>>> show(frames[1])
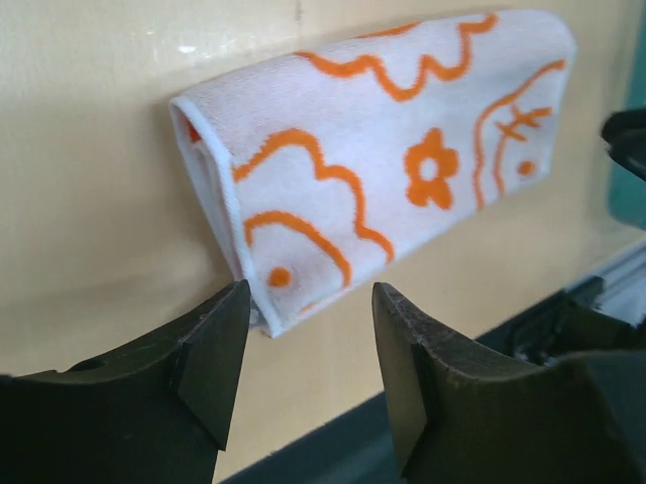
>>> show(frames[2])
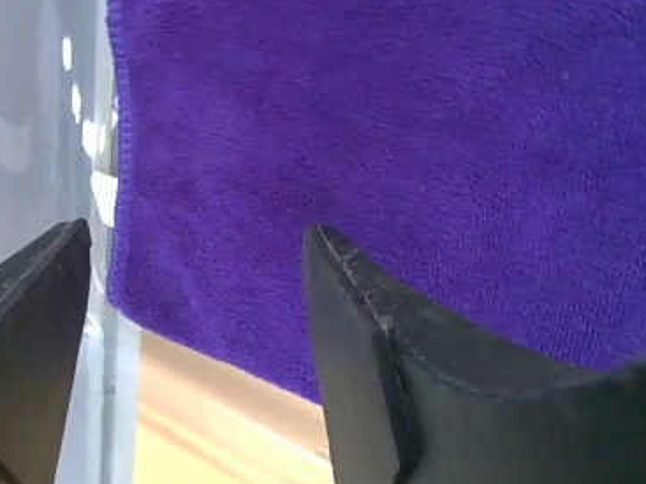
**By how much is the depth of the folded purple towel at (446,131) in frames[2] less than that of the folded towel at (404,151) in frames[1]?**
1.6 inches

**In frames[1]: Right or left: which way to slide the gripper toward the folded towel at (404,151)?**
right

